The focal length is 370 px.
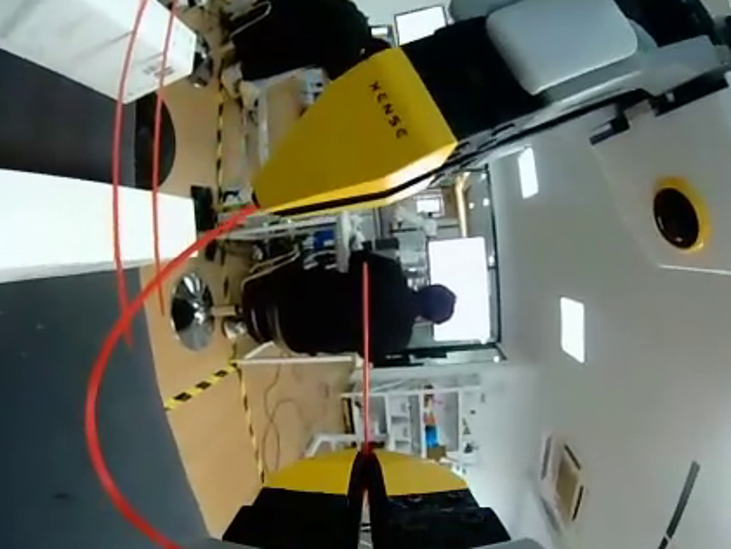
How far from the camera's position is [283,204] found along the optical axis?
0.278 ft

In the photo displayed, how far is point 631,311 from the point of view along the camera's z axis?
2.155 m

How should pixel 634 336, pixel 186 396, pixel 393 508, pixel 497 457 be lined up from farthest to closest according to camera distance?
1. pixel 497 457
2. pixel 634 336
3. pixel 186 396
4. pixel 393 508

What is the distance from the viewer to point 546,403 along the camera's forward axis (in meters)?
3.878

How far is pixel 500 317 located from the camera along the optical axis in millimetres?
5731

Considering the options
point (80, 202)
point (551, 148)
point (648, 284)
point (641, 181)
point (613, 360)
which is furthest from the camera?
point (551, 148)

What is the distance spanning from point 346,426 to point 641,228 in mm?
4627

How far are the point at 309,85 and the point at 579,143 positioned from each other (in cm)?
287.6

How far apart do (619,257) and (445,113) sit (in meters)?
2.959

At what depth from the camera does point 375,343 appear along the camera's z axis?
1.521 m

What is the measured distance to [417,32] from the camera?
205.2cm

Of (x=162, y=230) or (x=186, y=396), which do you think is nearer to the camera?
(x=162, y=230)

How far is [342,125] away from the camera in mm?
75

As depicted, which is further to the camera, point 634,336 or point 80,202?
point 634,336

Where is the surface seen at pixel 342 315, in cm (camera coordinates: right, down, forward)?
(-9.3, 16.7, 150.0)

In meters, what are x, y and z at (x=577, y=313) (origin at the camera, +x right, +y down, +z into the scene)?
(2.071, 0.360, 3.143)

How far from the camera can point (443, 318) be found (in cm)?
158.2

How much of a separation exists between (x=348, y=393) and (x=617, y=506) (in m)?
3.338

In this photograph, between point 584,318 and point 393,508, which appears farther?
point 584,318

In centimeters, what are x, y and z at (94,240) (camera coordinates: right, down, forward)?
(-19.9, -2.8, 21.5)

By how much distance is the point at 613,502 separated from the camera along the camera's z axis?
1.996 meters

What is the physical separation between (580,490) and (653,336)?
1872 millimetres

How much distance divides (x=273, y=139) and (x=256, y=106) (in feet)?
1.998
